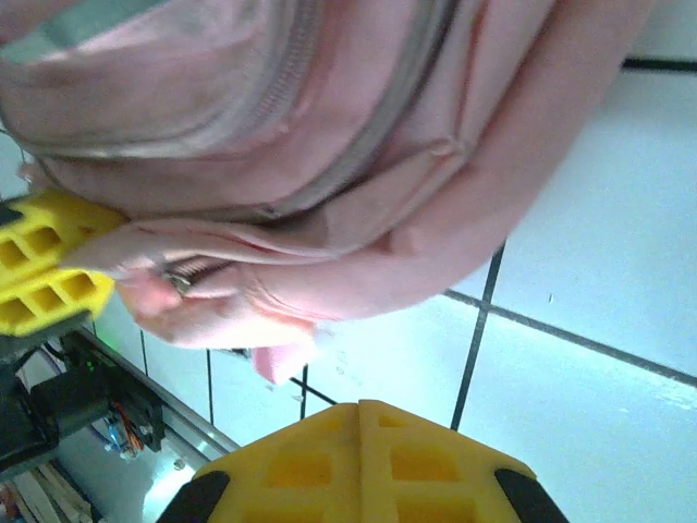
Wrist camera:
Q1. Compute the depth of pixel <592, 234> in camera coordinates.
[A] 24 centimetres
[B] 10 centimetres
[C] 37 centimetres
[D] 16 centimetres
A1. [D] 16 centimetres

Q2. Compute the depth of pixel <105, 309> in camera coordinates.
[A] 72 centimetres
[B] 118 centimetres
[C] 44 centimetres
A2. [C] 44 centimetres

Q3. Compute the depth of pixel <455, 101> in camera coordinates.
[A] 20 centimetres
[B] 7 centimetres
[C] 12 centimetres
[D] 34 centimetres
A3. [C] 12 centimetres

